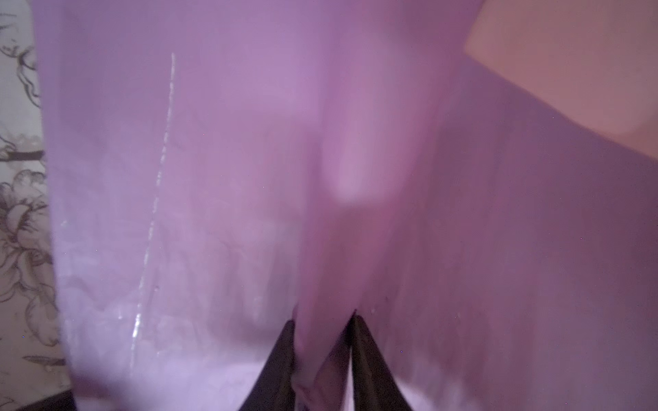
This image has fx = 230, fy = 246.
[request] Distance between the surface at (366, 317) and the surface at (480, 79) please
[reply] 10.3 cm
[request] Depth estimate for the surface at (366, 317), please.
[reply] 9.8 cm
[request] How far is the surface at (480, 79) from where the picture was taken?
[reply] 9.3 cm
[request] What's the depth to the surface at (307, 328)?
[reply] 9.1 cm
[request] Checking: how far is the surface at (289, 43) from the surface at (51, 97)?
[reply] 8.5 cm
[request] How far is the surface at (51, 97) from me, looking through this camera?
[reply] 8.1 cm
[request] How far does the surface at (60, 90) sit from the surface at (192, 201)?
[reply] 5.6 cm
